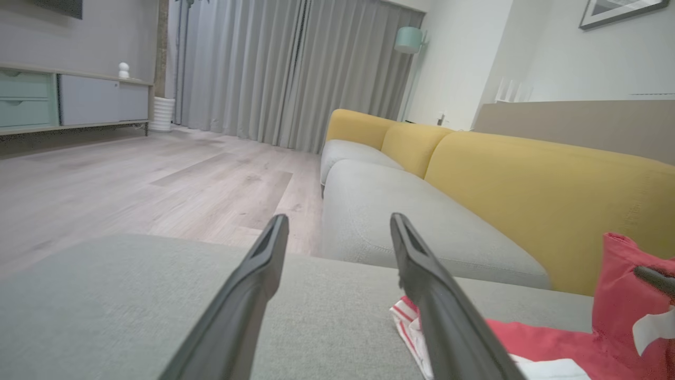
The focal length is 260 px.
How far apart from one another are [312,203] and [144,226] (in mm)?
921

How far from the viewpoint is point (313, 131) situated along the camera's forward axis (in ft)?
11.66

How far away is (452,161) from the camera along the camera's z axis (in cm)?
136.9

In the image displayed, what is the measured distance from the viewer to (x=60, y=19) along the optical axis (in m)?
1.64

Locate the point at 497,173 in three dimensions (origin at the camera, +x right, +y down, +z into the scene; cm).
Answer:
(63.6, -11.0, 101.2)

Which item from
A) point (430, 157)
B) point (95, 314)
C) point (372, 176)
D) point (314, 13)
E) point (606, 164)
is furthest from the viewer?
point (314, 13)

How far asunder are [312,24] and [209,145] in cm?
198.5

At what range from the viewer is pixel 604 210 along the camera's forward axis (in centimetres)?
60.9

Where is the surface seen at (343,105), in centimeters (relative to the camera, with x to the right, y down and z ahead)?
(8.8, -128.8, 347.9)

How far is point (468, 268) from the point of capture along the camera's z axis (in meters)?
0.60

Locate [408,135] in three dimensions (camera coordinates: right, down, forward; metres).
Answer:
(0.566, -0.523, 2.044)

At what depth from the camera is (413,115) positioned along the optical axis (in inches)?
116.59

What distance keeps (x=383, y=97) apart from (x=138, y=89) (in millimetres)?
2722

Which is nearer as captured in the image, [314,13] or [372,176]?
[372,176]

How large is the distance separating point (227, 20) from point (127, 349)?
3882 mm

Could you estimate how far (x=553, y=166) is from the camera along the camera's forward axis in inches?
30.66

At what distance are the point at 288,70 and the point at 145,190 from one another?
2587mm

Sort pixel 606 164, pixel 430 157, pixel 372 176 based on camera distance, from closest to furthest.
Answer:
1. pixel 606 164
2. pixel 372 176
3. pixel 430 157

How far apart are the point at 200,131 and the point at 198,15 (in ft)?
4.53

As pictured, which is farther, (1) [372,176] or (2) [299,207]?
(2) [299,207]

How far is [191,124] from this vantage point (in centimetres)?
339.9

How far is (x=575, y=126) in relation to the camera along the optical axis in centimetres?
103.9

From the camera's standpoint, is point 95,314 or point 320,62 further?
point 320,62
